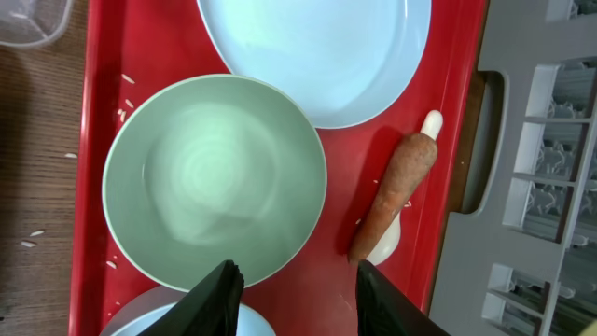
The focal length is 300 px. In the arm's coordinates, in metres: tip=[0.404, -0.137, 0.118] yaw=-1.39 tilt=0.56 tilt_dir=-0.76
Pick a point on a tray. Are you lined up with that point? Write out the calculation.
Tray: pixel (147, 38)
Spot straight below the gripper: (214, 196)
Error right in the image ≈ -0.036 m
Error up in the image ≈ 0.097 m
Image right, in the arm's axes = (cos(yaw), sin(yaw)) = (cos(-1.39), sin(-1.39)) = (0.180, -0.984)
Image up, in the arm's axes = (-sin(yaw), cos(yaw)) = (0.984, 0.180)
Move = error right × image right + error up × image up = -0.036 × (0.180, -0.984) + 0.097 × (0.984, 0.180) = (0.089, 0.053) m
Goal = tip + move = (0.404, -0.137) + (0.089, 0.053) = (0.493, -0.084) m
Distance to move = √(0.089² + 0.053²) = 0.104 m
Lined up (within 0.02 m)? 0.104 ≥ 0.02, so no
